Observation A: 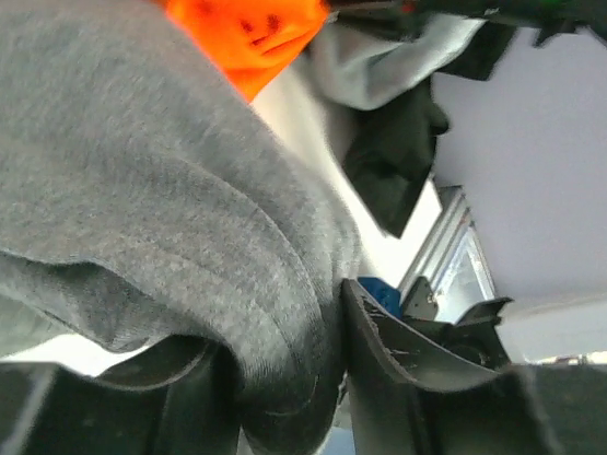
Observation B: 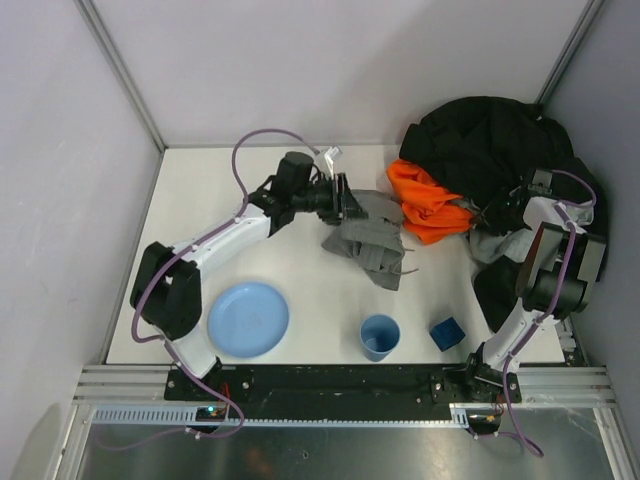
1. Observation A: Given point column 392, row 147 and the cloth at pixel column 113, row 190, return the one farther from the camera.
That's point column 392, row 147.
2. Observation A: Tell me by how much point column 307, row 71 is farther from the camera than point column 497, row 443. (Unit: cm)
Point column 307, row 71 is farther by 44.1 centimetres.
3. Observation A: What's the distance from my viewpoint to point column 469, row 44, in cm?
57.4 centimetres.
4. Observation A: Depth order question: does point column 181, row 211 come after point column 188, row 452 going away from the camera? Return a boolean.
True
